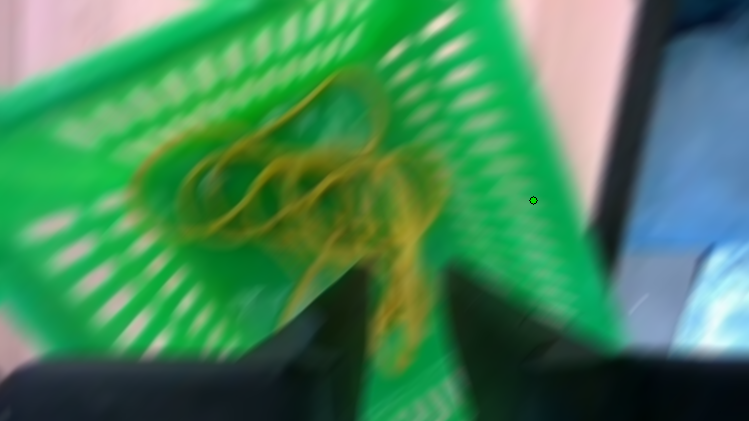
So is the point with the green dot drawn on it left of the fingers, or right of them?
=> right
